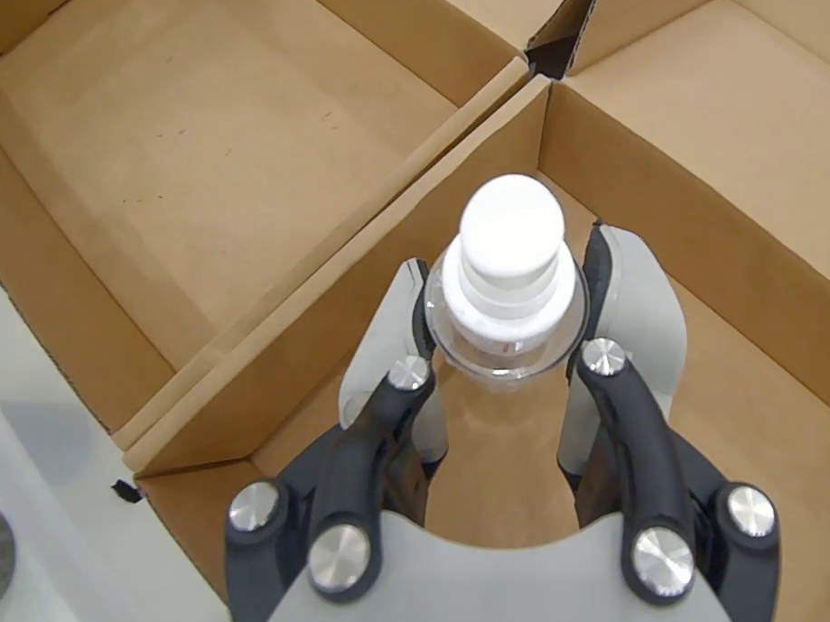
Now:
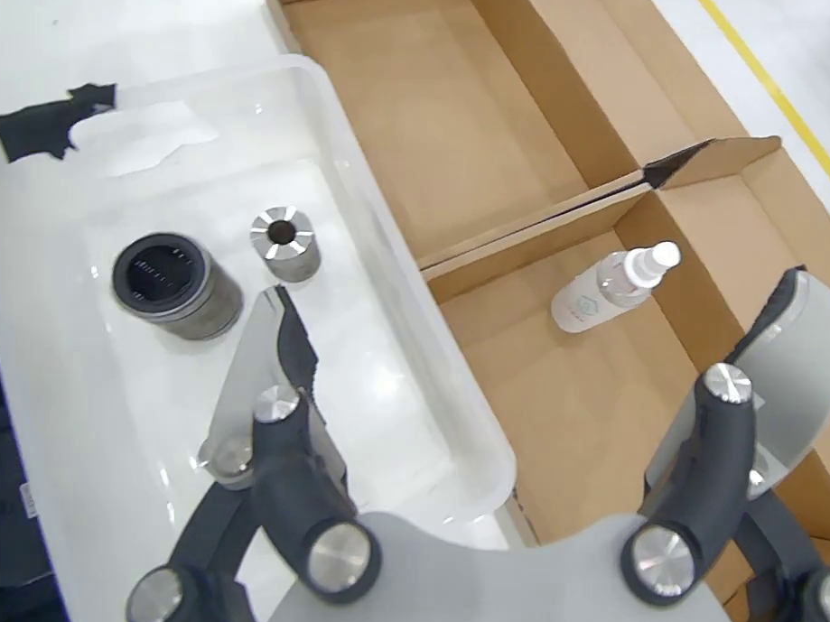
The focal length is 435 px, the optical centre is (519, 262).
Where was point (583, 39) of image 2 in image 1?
out of view
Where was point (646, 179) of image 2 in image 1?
[536, 69]
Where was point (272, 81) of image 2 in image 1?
out of view
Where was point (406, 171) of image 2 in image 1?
[181, 229]
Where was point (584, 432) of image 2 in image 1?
hidden
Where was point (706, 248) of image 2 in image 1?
[698, 143]
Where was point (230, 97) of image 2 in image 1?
out of view
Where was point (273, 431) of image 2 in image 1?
on the gripper
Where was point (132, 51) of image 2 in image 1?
out of view
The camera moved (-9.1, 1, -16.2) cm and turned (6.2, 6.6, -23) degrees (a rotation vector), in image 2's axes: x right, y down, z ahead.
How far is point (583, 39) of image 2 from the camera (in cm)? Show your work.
Same point in image 1: out of view, so can't triangulate
Estimated depth ≈ 43.4 cm
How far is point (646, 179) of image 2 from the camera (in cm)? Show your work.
Same point in image 1: (536, 69)
Lens distortion: small
Without the rotation = (536, 69) rotated by (-6.2, -6.6, 23) degrees = (549, 134)
Parallax in x = 549 - 646 = -97 px
Pixels from centre = 549 - 519 = 30 px
Depth = (focal length × move right - pixels from centre × move ahead) / parallax = (435 × (-9.1) - 30 × (-16.2)) / (-97) = (-3958.5 - (-486)) / (-97) = -3472.5 / (-97) = 35.8 cm
